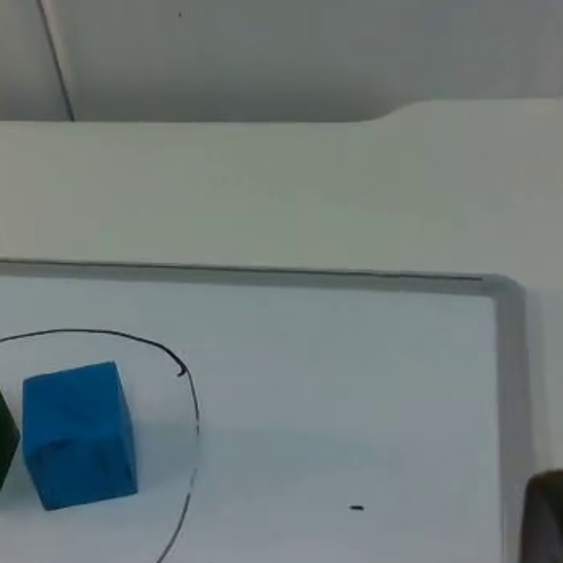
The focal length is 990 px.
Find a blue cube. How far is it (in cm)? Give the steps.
Pixel: (77, 431)
Edges: (64, 371), (89, 501)
Apparent span = √((89 − 64)² + (501 − 371)²) = 132 px
Actual span ≈ 6.9 cm
Distance from the camera = focal length × actual span / apparent span = 990 × 6.9 / 132 = 51.8 cm
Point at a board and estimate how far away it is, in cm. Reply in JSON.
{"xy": [335, 464], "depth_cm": 52.2}
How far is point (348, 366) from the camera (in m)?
0.572
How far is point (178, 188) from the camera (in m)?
0.721
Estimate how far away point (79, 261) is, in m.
0.668
